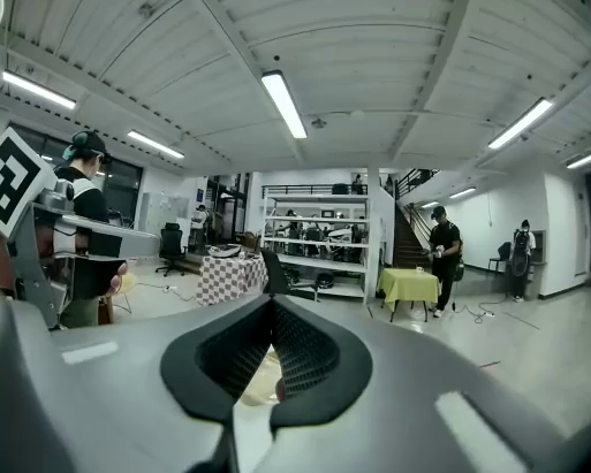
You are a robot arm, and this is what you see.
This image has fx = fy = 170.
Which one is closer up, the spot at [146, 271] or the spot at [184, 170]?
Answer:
The spot at [146, 271].
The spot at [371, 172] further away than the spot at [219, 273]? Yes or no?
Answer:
Yes.
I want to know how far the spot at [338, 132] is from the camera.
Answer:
8.9 feet.
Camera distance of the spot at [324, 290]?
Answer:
10.2 feet.
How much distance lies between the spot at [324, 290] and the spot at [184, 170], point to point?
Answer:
16.5 feet.
